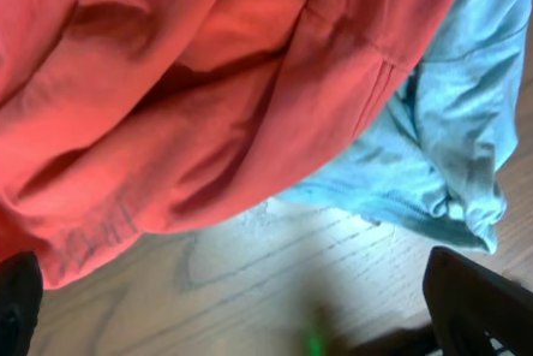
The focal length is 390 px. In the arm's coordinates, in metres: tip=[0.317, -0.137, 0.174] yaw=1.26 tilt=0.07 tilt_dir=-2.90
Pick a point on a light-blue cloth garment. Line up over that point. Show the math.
Light-blue cloth garment: at (409, 177)
Spot straight below the gripper: (239, 109)
Offset right in the picture ~ 0.120 m
Offset up in the picture ~ -0.057 m
Picture right, in the arm's axes = (cos(yaw), sin(yaw)) = (cos(1.26), sin(1.26)) = (0.306, 0.952)
Picture up, in the arm's axes = (-sin(yaw), cos(yaw)) = (-0.952, 0.306)
Move = offset right * picture right + offset up * picture up = 0.120 * (0.306, 0.952) + (-0.057) * (-0.952, 0.306) = (0.091, 0.097) m
Target = tip + move = (0.317, -0.137) + (0.091, 0.097) = (0.408, -0.040) m
Length of the move = sqrt(0.091**2 + 0.097**2) = 0.133 m
Lined up already (within 0.02 m)? 0.133 >= 0.02, so no
